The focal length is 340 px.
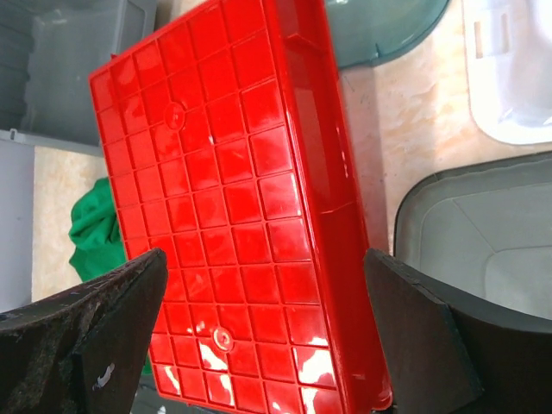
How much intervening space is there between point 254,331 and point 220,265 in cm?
7.1

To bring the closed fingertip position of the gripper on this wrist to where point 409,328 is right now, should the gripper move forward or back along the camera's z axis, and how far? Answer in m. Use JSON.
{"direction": "back", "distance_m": 0.046}

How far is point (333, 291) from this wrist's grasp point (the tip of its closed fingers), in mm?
146

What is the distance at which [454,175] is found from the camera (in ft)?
0.94

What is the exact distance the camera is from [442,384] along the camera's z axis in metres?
0.08

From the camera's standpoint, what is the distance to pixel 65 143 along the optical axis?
45.2 centimetres

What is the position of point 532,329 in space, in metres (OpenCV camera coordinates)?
(0.047, 0.022, 0.061)

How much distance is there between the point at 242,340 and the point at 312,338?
0.257ft

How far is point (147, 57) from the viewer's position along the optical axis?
33.8cm

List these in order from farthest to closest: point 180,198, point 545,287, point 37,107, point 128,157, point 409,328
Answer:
point 37,107 → point 128,157 → point 180,198 → point 545,287 → point 409,328

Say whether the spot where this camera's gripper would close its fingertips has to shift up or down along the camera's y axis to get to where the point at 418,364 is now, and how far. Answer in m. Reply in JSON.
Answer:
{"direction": "down", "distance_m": 0.025}

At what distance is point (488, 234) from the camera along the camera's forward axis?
0.862 feet

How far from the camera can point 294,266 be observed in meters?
0.29

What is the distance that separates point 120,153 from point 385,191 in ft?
0.98

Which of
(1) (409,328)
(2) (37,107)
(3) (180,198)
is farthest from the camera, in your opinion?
(2) (37,107)

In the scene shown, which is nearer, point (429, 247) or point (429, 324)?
point (429, 324)

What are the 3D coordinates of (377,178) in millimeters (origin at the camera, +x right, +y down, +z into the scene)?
(110, -34, 367)

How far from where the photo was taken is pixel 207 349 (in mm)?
359

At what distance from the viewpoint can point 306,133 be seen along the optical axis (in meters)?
0.28

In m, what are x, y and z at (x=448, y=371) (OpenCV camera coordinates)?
(0.042, 0.039, 0.081)

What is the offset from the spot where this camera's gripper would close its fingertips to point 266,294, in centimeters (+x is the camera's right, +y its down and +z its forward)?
(-0.4, 5.7, 15.9)

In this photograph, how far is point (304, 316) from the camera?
29.0 cm

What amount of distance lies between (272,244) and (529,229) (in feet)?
0.65

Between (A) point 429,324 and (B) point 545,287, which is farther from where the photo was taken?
(B) point 545,287

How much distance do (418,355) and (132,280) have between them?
91 mm

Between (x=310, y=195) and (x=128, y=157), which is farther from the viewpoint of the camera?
(x=128, y=157)

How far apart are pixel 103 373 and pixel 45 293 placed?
0.77m
